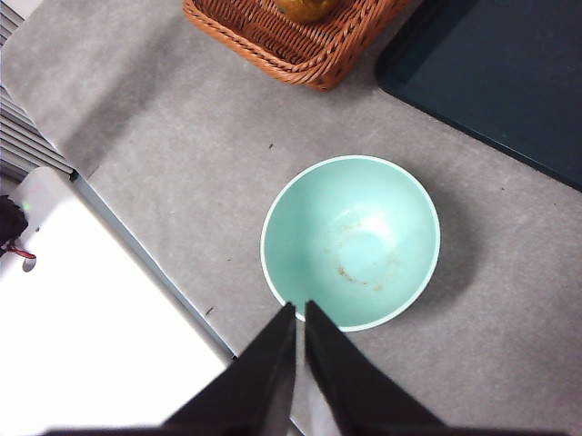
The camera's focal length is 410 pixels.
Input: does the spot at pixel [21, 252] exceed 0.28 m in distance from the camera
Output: Yes
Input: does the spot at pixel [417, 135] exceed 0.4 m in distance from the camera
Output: No
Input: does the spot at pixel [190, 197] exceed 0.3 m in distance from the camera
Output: Yes
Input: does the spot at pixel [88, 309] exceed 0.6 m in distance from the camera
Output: No
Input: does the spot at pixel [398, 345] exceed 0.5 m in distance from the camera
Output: No
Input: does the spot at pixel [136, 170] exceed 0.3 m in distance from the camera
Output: Yes
